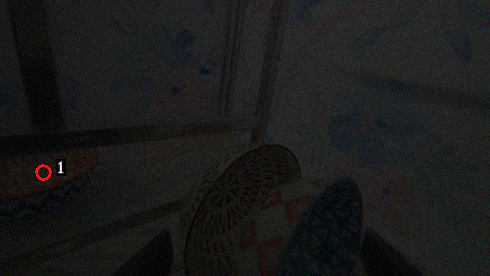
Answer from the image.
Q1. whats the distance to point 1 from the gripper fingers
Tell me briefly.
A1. It's 33.0 cm.

